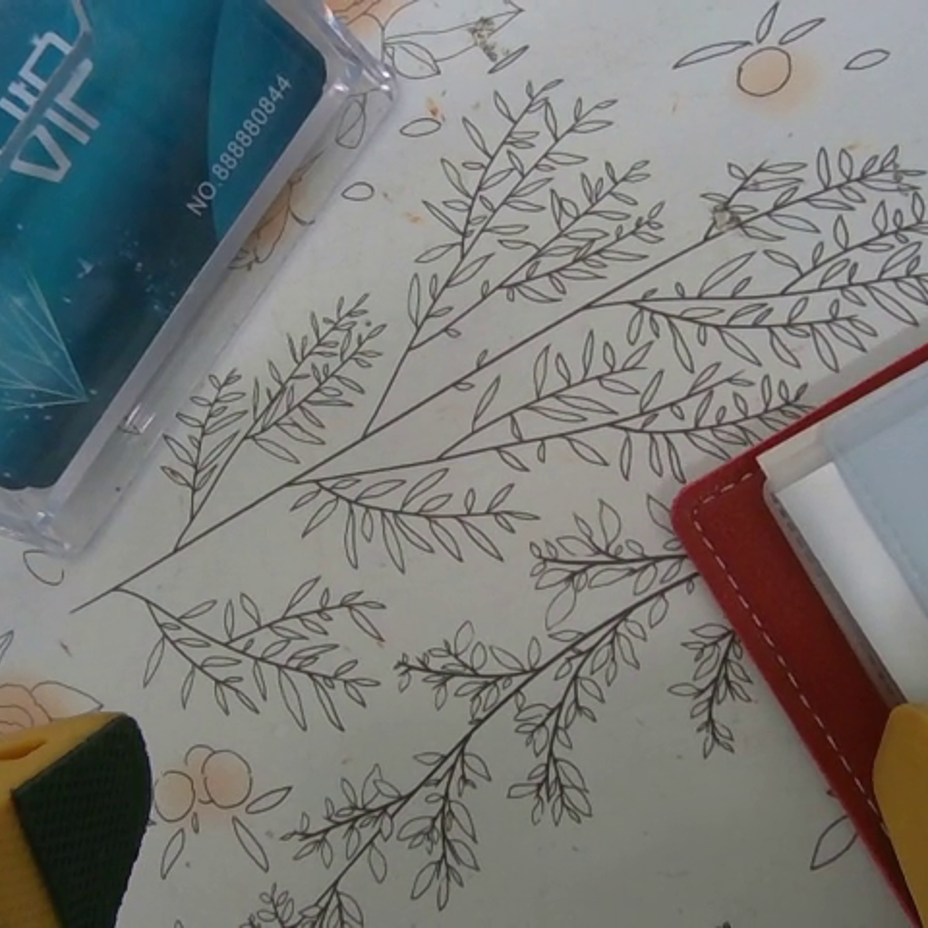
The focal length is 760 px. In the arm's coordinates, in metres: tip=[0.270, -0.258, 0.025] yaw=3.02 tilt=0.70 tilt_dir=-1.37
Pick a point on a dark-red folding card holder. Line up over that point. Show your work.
Dark-red folding card holder: pixel (762, 598)
Where the gripper would land: (543, 729)
Offset right in the image ≈ 0.032 m
Offset up in the image ≈ 0.017 m
Image right, in the arm's axes = (cos(yaw), sin(yaw)) = (cos(3.02), sin(3.02)) = (-0.993, 0.121)
Image up, in the arm's axes = (-sin(yaw), cos(yaw)) = (-0.121, -0.993)
Move = offset right × image right + offset up × image up = 0.032 × (-0.993, 0.121) + 0.017 × (-0.121, -0.993) = (-0.034, -0.013) m
Target = tip + move = (0.270, -0.258) + (-0.034, -0.013) = (0.236, -0.271) m
Distance to move = √((-0.034)² + (-0.013)²) = 0.036 m
Already lined up (within 0.02 m)? 0.036 ≥ 0.02, so no
